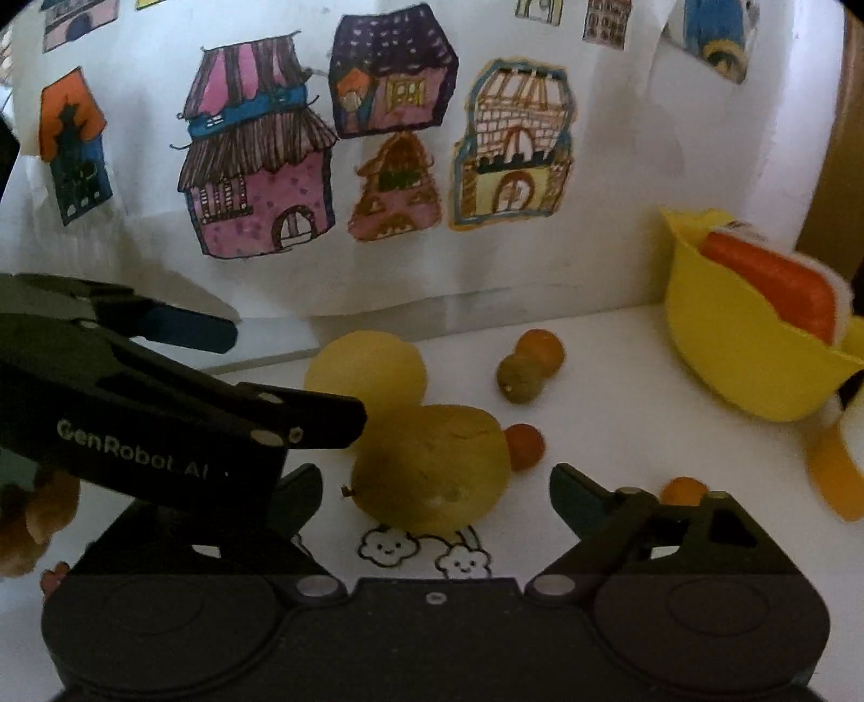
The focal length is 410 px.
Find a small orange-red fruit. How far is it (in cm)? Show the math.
Location: (525, 445)
Edges: (522, 424), (531, 468)
Size in the image = √((531 - 522)² + (468 - 424)²) = 45 px
Actual size ≈ 2.3 cm
Depth = focal length × actual size / size in the image = 410 × 2.3 / 45 = 21.0 cm
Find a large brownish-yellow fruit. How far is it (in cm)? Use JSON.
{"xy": [432, 469], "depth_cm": 14.7}
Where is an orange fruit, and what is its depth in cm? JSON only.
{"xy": [542, 350], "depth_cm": 24.1}
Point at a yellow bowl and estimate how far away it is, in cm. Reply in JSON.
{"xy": [740, 368], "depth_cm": 21.0}
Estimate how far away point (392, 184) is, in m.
0.184
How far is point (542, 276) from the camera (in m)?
0.273
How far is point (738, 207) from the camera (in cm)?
30.6
